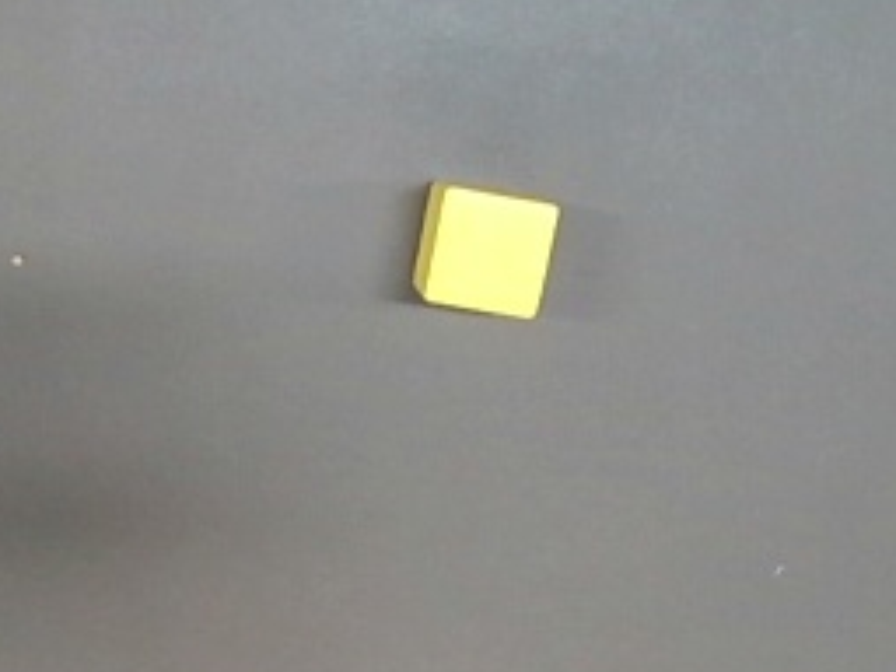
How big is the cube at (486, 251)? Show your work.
Physical size ~ 5.7 cm
Endpoints: (419, 240), (550, 262)
Apparent size = sqrt((550 - 419)**2 + (262 - 240)**2) = 133 px
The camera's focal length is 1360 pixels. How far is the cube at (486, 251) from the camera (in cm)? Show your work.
Distance = focal length * physical size / apparent size = 1360 * 5.7 / 133 = 58.3 cm
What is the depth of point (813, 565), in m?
0.653
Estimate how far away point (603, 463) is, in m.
0.643
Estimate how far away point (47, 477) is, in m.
0.647
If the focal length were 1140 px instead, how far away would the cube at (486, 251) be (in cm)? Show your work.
Distance = focal length * physical size / apparent size = 1140 * 5.7 / 133 = 48.9 cm
